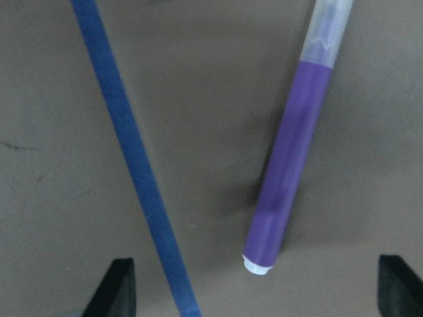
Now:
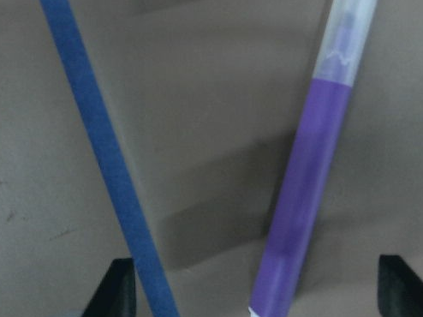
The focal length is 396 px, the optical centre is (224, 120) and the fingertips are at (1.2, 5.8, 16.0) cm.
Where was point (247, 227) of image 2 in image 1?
[241, 188]
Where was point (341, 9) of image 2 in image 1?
[324, 2]
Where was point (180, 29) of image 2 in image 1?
[188, 17]
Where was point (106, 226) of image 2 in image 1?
[122, 187]
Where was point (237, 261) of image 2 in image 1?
[233, 217]
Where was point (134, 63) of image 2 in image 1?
[148, 47]
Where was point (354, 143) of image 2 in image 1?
[333, 116]
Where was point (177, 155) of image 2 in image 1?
[183, 126]
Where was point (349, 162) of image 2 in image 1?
[329, 133]
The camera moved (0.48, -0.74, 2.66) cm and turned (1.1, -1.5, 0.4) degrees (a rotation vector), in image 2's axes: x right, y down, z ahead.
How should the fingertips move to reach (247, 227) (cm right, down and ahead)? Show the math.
Same point in image 1: (241, 188)
Lens distortion: small
Corrected for the turn = (241, 188) rotated by (-1.1, 1.5, -0.4) degrees = (252, 196)
Disparity in y = 196 − 227 = -31 px
Pixels from centre = 196 − 120 = 76 px
Depth = (focal length × move down − pixels from centre × move ahead) ÷ disparity = (396 × (-0.74) − 76 × 2.66) ÷ (-31) = (-293.04 − 202.16) ÷ (-31) = -495.2 ÷ (-31) = 16.0 cm
Right of the camera = (x − centre x) × depth ÷ focal length = (247 − 224) × 16.0 ÷ 396 = 0.9 cm
Down from the camera = (y − centre y) × depth ÷ focal length = (227 − 120) × 16.0 ÷ 396 = 4.3 cm
Offset = (right, down, depth) − fingertips = (0.9, 4.3, 16.0) − (1.2, 5.8, 16.0) = (-0.3, -1.5, 0.0) cm
Would the fingertips close on that exact spot? maybe
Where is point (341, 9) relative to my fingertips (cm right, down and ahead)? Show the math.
Same point in image 1: (324, 2)
Lens distortion: small
Corrected for the turn = (324, 2) rotated by (-1.1, 1.5, -0.4) degrees = (334, 9)
Disparity in x = 334 − 341 = -7 px, too small to triangulate
Estimated depth ≈ 15.0 cm
Right of the camera = (x − centre x) × depth ÷ focal length = (341 − 224) × 15.0 ÷ 396 = 4.4 cm
Down from the camera = (y − centre y) × depth ÷ focal length = (9 − 120) × 15.0 ÷ 396 = -4.2 cm
Offset = (right, down, depth) − fingertips = (4.4, -4.2, 15.0) − (1.2, 5.8, 16.0) = (3.2, -10.0, -1.0) cm
Would the fingertips close on that exact spot? no
